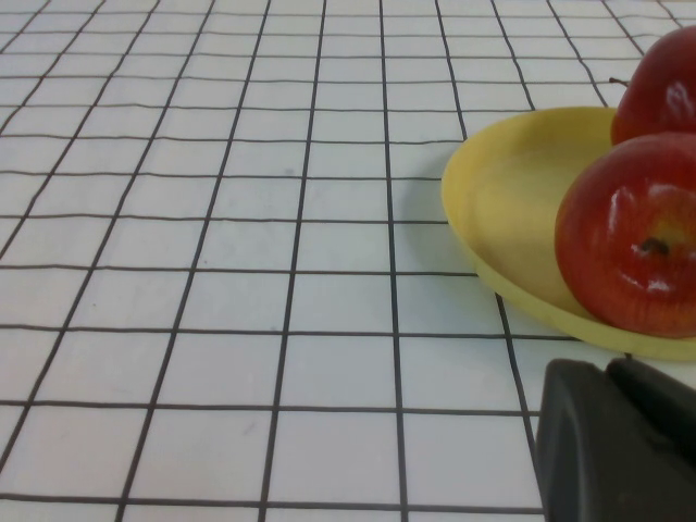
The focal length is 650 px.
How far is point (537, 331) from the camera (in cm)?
28.6
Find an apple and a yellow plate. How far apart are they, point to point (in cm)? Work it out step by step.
Apple: at (624, 238), depth ≈ 25.0 cm
Yellow plate: at (506, 179), depth ≈ 36.9 cm
Offset across the image ≈ 4.2 cm
Depth offset = 36.9 − 25.0 = 11.9 cm
Straight-line distance = √(offset across the image² + depth offset²) = √(4.2² + 11.9²) = 12.6 cm
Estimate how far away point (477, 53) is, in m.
0.495
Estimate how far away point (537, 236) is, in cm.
33.1
